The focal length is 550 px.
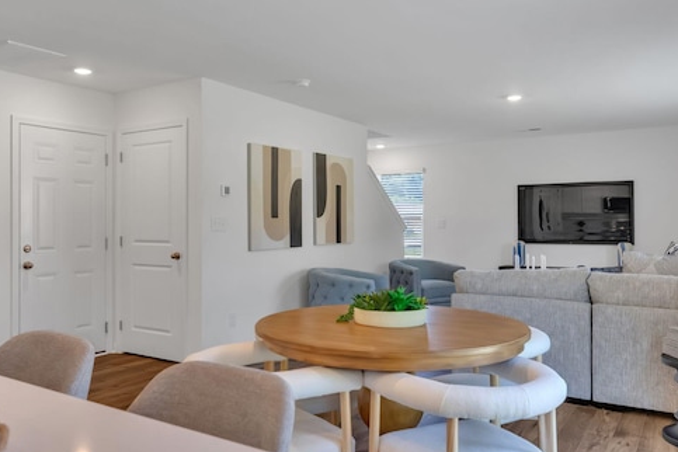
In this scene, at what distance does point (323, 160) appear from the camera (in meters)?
5.92

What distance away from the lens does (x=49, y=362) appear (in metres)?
1.42

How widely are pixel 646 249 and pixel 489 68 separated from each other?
13.5ft

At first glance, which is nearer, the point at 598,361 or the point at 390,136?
the point at 598,361

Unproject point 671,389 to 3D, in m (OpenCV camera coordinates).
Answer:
(1.94, 0.95, 3.29)

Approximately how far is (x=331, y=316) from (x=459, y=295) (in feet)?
4.87

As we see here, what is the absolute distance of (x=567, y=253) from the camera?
7.48 meters

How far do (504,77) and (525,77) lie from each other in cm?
17

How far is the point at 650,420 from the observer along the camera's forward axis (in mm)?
3298

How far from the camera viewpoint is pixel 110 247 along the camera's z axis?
491cm

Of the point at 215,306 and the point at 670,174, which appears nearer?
the point at 215,306

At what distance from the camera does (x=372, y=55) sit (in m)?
3.93

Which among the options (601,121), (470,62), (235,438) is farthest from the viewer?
(601,121)

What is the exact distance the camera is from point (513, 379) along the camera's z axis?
6.86 feet

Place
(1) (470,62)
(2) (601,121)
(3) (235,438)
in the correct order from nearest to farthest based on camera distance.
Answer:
1. (3) (235,438)
2. (1) (470,62)
3. (2) (601,121)

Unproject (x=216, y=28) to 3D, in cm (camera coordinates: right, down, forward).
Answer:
(-74, -119, 335)

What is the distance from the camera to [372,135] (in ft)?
24.2

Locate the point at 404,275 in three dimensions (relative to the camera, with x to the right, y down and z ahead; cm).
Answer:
(68, 52, 580)

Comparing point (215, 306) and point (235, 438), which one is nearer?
point (235, 438)

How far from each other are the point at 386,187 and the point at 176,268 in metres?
5.02

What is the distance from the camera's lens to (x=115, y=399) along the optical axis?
11.7 feet

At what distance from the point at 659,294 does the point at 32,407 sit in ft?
11.1

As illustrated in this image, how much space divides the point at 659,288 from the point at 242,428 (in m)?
3.07
